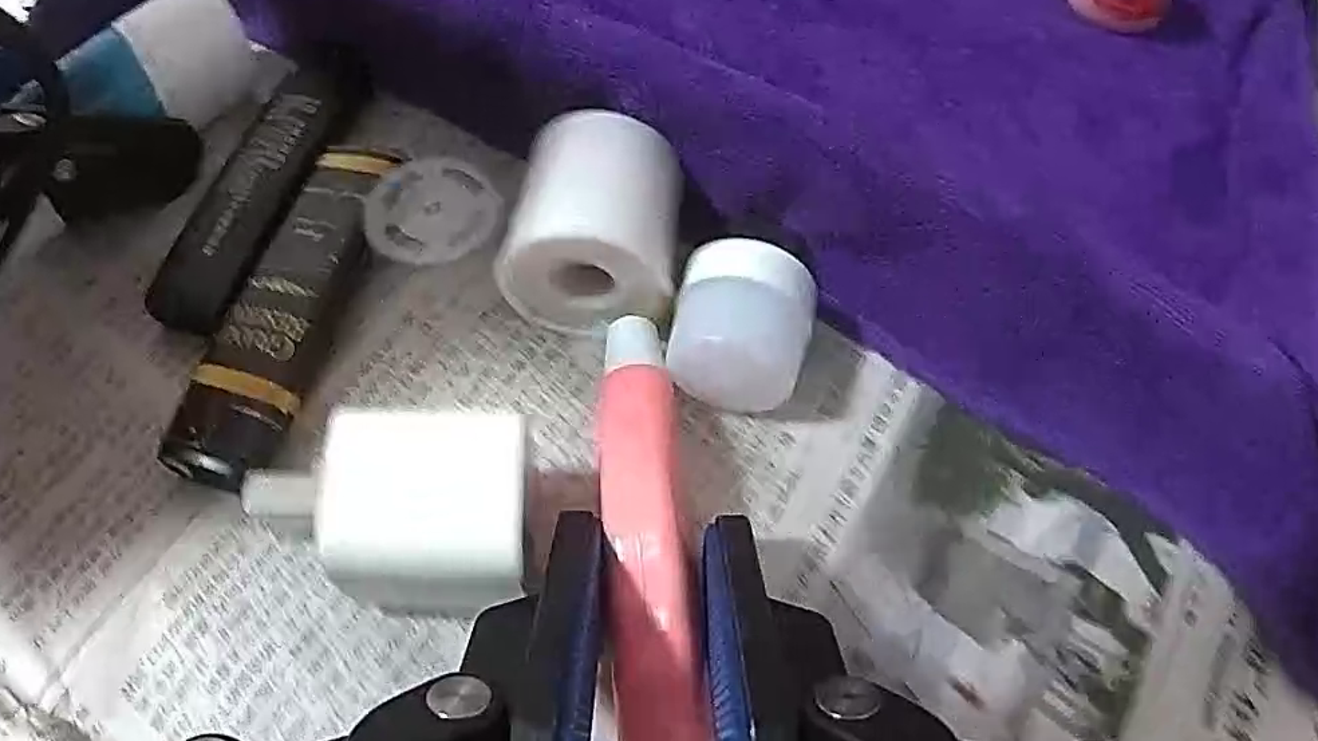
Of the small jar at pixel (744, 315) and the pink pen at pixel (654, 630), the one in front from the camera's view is the pink pen.
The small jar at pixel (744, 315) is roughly 2 cm across.
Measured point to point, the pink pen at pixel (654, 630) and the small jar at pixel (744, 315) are 5 cm apart.
